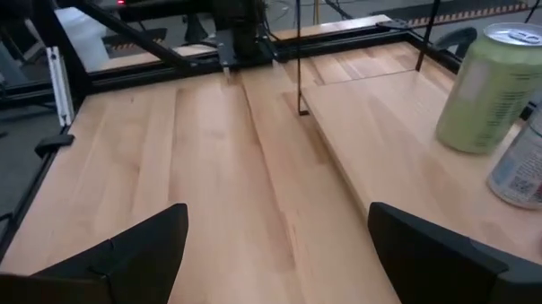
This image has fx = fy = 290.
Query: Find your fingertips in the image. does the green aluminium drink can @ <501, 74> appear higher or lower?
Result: higher
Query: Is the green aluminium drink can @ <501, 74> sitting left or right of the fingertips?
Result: right
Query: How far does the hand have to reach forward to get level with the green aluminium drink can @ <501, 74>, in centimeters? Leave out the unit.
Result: 18.0
